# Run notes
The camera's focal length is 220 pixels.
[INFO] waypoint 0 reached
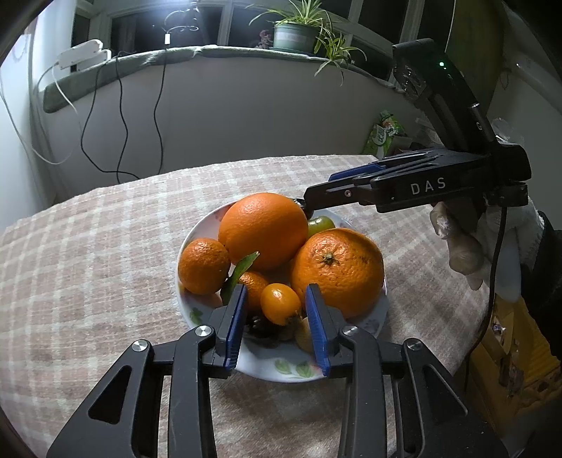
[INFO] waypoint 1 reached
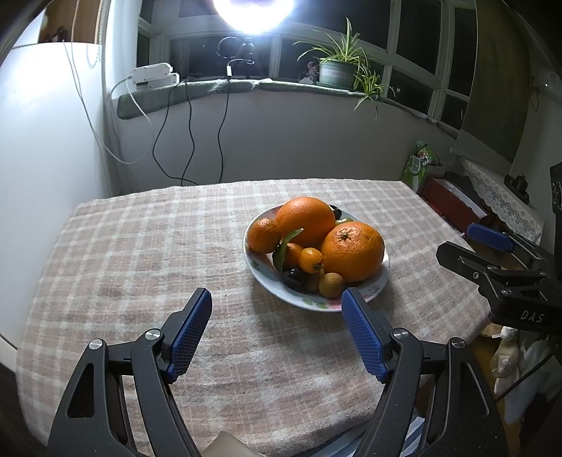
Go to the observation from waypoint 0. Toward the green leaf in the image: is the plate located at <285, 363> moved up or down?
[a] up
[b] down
a

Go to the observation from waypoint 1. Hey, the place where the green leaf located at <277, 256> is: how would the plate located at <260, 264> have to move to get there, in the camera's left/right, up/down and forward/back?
Right: 19 millimetres, up: 9 millimetres, back: 5 millimetres.

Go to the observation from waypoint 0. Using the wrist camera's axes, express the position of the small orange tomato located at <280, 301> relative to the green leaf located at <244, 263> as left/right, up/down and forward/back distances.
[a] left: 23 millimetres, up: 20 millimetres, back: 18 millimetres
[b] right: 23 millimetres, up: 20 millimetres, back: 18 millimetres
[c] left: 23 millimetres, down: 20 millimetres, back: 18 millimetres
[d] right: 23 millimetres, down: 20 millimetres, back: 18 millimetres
d

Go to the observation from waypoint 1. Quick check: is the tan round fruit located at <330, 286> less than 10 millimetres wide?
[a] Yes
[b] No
b

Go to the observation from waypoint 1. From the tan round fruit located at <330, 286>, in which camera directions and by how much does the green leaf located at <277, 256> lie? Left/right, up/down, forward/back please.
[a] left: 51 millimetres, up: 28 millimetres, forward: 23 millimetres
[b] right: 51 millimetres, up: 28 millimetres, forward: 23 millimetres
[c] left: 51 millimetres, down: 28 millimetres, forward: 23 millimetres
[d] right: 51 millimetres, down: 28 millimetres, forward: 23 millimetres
a

